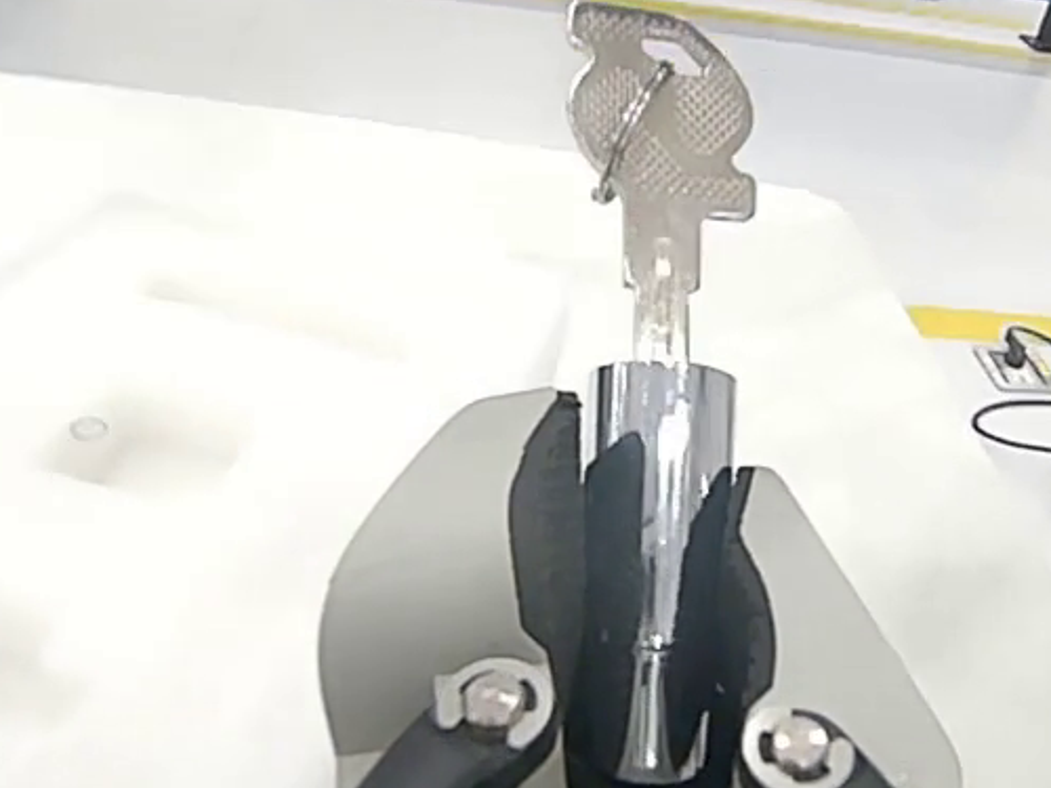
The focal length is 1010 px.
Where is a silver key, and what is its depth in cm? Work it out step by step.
Position in the image: (667, 129)
Endpoints: (655, 11), (674, 362)
Size in pixels = sqrt((674 - 655)**2 + (362 - 11)**2) = 352 px
Actual size ~ 4.7 cm
Depth = focal length * actual size / size in pixels = 1010 * 4.7 / 352 = 13.5 cm
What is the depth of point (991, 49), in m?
3.012
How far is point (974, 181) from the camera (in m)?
2.278
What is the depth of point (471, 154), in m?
0.559
